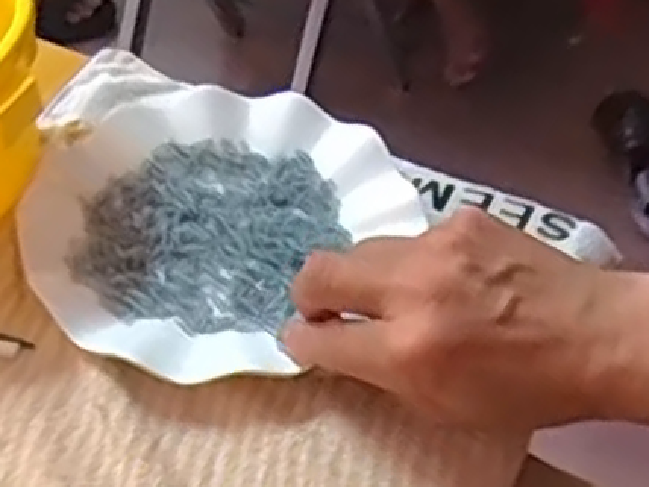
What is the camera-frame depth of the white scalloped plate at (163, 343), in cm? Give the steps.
Opposite edges: (17, 226), (427, 226)
True size across the line of sight ≈ 19.9 cm
Size in the image = 427 - 17 = 410 px
Focal length ≈ 1040 px
Depth = focal length · true size / size in the image = 1040 · 19.9 / 410 = 50.5 cm
